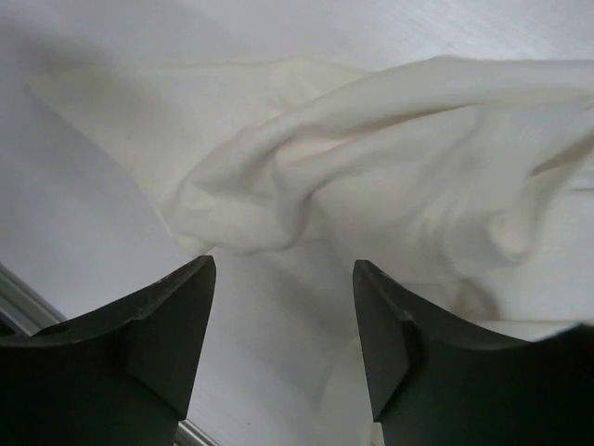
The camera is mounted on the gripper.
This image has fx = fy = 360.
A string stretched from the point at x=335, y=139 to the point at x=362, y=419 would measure 0.184 m.
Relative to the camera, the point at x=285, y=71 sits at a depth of 0.212 m.
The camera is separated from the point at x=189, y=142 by 0.240 m.
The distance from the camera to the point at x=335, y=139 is 0.211 m.
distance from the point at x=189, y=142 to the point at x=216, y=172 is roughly 0.027 m
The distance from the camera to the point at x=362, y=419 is 0.243 m.
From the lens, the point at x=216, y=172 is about 0.239 m away.
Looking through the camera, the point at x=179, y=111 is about 0.238 m away.
